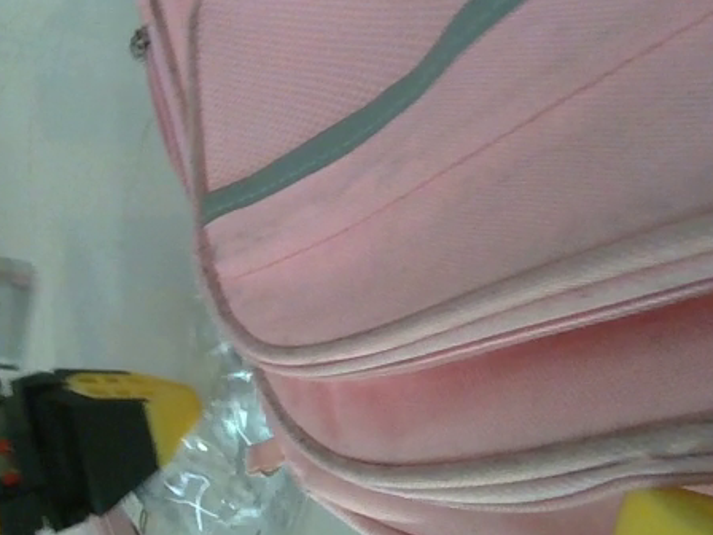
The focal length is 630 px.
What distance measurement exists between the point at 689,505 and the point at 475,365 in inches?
1.94

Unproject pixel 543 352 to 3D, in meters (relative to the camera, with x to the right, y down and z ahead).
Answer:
(0.034, 0.016, 0.119)

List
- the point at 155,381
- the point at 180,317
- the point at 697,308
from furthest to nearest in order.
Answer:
1. the point at 180,317
2. the point at 155,381
3. the point at 697,308

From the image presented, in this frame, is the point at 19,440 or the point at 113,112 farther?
the point at 113,112

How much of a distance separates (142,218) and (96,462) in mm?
192

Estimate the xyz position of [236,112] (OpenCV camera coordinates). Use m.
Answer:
(-0.036, -0.047, 0.187)

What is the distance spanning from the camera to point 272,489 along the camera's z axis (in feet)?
1.109

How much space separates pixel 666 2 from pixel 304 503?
28.0 centimetres

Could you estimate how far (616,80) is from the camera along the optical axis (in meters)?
0.114

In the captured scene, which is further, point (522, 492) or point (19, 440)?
point (19, 440)

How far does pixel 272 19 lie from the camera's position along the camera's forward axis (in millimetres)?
177

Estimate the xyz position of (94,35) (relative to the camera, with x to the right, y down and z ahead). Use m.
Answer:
(-0.191, -0.169, 0.440)

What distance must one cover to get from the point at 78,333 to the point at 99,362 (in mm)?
41

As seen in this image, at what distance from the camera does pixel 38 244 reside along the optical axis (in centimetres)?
55.0

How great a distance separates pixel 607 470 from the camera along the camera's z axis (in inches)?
4.11

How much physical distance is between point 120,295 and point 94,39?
188mm

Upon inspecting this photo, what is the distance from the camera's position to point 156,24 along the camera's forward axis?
0.736 ft

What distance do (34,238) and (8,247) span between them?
77 mm

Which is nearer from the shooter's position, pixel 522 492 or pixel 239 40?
pixel 522 492

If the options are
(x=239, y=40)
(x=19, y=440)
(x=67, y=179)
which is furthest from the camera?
(x=67, y=179)

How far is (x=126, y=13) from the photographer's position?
0.407 metres

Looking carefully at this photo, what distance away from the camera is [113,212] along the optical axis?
1.449 ft

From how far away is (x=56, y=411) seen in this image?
10.22 inches
